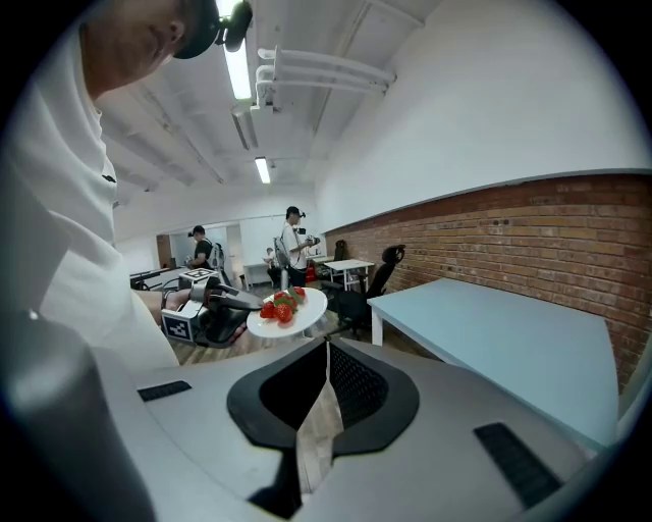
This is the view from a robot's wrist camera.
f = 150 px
How far back from the lens is the surface at x=268, y=207? A rough figure will do. Don't use digits.
Answer:
Four hundred thirty-eight centimetres
ok so the surface at x=415, y=198 and the plate at x=305, y=310, which one is further away from the camera in this shot
Answer:
The surface at x=415, y=198
the depth at the surface at x=288, y=194? A rough figure will do. Don't use digits.
Answer:
Four hundred forty-eight centimetres
What's the z-distance of the surface at x=257, y=385 from the camera? A rough figure will do. Don't use digits.
Answer:
Five centimetres
Between the surface at x=268, y=207 and the plate at x=305, y=310, what's the distance? A rough figure will do. Don't use digits.
Answer:
Four hundred seventy-nine centimetres
